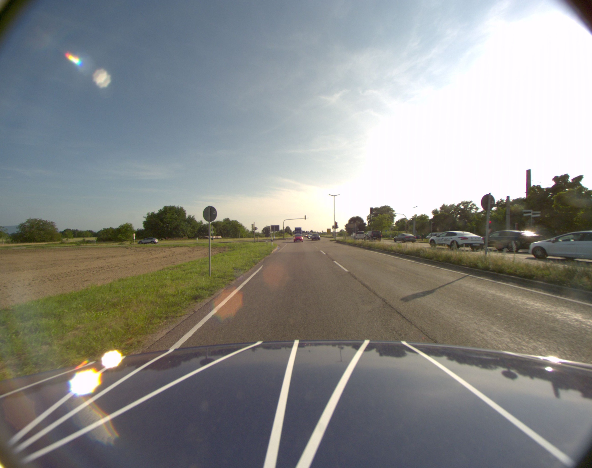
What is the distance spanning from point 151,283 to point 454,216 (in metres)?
91.7

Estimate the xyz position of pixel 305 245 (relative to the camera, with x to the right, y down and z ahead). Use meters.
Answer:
(1.07, 1.06, 25.36)

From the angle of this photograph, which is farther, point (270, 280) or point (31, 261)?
point (31, 261)

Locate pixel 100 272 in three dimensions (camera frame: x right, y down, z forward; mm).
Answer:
(-11268, 2081, 11919)

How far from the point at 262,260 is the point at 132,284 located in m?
6.33

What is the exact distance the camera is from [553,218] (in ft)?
78.6

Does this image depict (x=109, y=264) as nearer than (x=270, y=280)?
No

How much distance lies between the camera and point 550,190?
971 inches

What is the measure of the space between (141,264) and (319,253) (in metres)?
12.6

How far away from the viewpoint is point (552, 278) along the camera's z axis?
203 inches

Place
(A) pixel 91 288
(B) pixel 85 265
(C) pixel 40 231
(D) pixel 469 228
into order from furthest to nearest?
(C) pixel 40 231, (D) pixel 469 228, (B) pixel 85 265, (A) pixel 91 288

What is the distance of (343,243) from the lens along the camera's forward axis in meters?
25.0

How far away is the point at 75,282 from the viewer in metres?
9.77

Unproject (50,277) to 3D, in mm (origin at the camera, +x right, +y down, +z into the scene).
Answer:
(-13104, 2163, 11028)

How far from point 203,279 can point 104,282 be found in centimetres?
613

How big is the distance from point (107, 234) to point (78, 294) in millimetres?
92537

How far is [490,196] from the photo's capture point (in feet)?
24.1

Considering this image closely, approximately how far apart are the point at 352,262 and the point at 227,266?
646 cm

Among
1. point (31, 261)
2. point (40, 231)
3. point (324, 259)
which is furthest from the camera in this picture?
point (40, 231)

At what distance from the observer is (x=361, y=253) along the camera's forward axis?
14.2m

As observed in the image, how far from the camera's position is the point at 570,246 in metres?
9.59

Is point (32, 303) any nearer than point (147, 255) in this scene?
Yes

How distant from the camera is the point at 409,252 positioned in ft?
37.8
